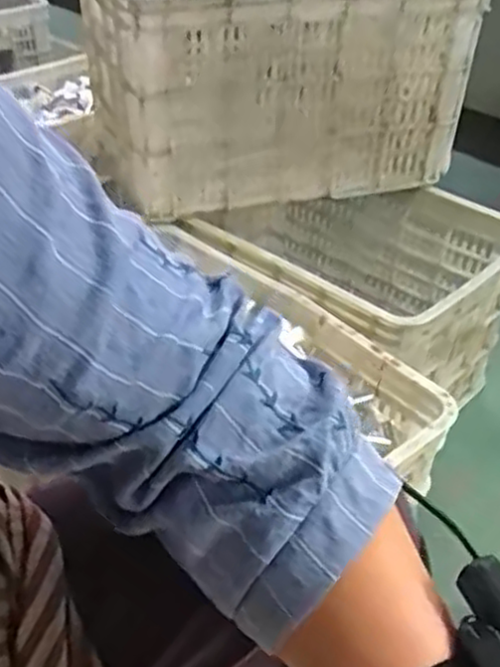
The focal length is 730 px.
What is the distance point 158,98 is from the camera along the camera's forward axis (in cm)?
93.8

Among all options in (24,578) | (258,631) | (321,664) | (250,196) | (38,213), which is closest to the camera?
(38,213)

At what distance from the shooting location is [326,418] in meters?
0.310

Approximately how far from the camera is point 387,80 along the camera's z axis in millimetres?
1061

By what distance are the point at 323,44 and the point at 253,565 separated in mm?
853

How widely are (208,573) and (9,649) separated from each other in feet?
0.481

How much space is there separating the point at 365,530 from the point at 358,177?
0.869 m

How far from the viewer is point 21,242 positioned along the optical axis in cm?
25.2

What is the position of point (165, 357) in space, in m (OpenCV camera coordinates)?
(-0.035, 0.010, 0.305)

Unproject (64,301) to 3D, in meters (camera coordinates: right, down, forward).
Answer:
(-0.067, -0.011, 0.267)

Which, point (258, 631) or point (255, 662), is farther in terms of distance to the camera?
point (255, 662)

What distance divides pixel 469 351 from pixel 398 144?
32.5cm

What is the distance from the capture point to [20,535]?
0.409 metres

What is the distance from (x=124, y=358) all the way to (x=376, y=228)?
3.322 feet

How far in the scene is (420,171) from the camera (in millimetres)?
1142

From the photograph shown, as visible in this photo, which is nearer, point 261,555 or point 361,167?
point 261,555

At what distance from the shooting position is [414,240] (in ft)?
3.981

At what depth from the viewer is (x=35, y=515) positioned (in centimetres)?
41.6

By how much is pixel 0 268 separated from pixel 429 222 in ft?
3.336

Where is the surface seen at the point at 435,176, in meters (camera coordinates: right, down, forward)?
(0.287, -0.241, 1.151)

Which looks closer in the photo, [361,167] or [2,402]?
[2,402]

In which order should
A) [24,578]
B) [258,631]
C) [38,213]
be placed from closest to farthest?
[38,213], [258,631], [24,578]

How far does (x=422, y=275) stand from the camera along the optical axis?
1218 millimetres
